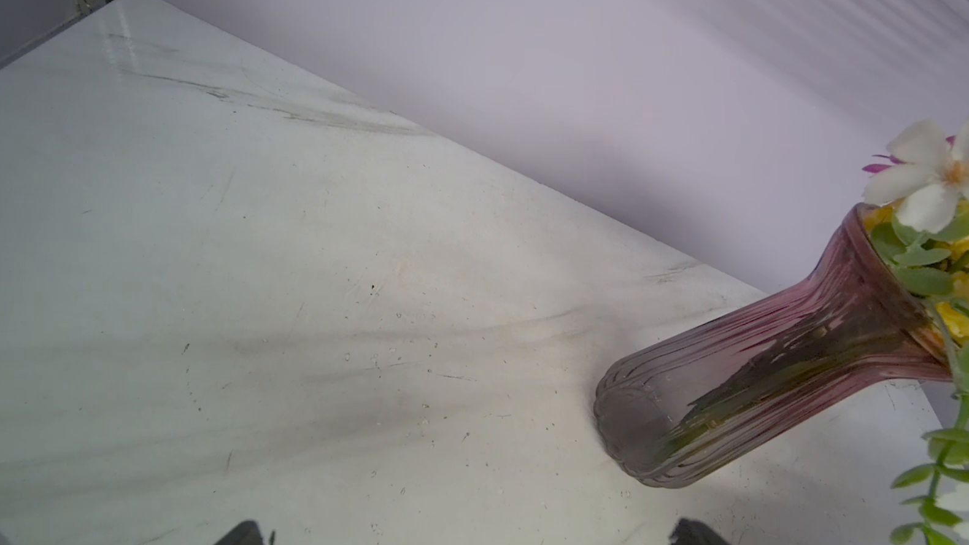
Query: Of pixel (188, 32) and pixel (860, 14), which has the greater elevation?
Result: pixel (860, 14)
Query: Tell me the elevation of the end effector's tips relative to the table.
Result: around 18.3 cm
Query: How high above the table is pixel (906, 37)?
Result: around 27.1 cm
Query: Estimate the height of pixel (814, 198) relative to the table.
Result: around 12.8 cm
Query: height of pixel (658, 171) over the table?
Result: around 7.2 cm
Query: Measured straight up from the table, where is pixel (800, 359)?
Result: around 16.0 cm
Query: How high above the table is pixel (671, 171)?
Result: around 7.9 cm
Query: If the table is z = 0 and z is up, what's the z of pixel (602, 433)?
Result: around 0.0 cm
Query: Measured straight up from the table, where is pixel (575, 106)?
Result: around 8.9 cm
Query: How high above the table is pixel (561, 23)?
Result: around 14.6 cm
